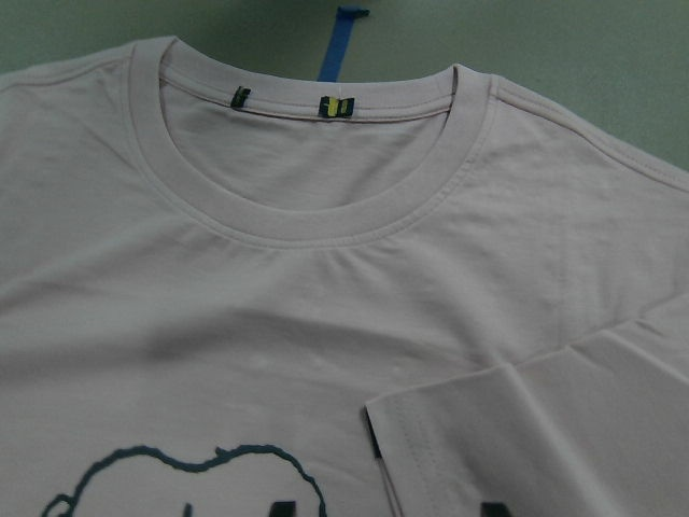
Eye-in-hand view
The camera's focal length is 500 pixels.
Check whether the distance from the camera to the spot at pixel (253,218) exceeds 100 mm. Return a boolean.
true
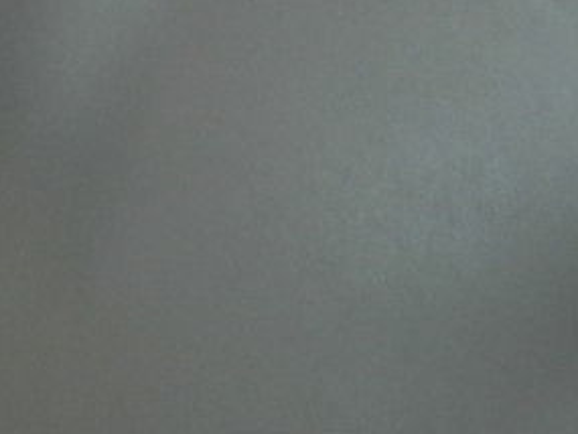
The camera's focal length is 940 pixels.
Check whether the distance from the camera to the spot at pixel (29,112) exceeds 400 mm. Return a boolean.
false
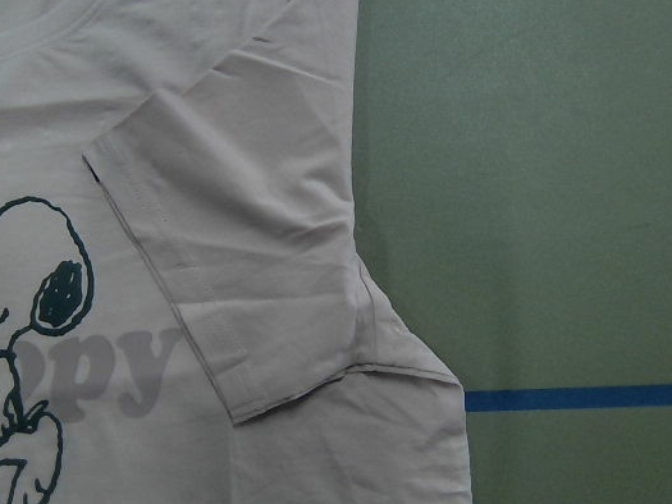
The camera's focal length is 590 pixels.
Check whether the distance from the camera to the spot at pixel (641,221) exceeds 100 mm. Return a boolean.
true
